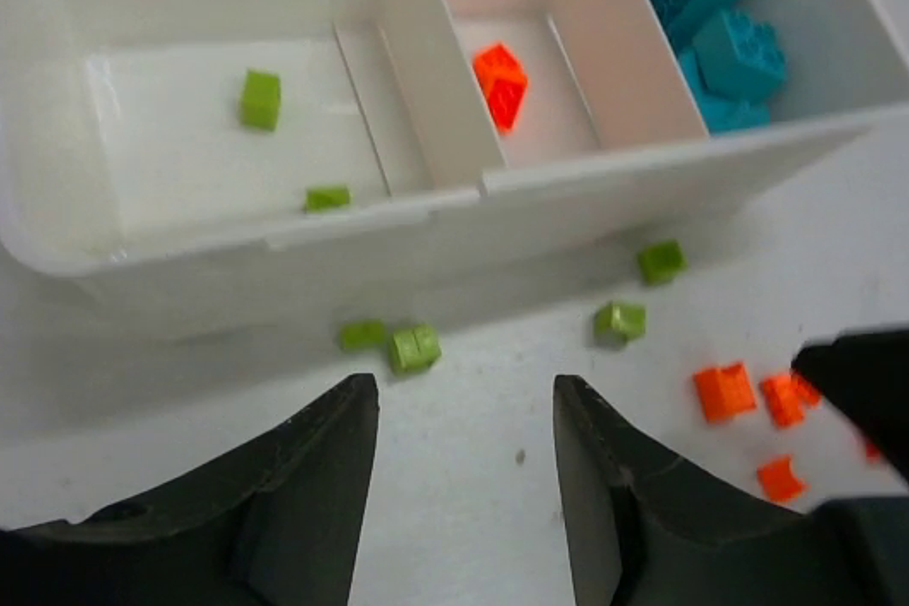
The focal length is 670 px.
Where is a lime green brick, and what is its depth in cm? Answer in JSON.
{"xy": [362, 336], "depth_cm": 25.1}
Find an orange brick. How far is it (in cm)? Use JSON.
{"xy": [726, 396], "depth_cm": 28.5}
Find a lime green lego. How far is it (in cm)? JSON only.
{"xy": [262, 93], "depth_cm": 26.1}
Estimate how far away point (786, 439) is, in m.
0.30
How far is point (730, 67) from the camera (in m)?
0.29
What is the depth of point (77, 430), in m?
0.22
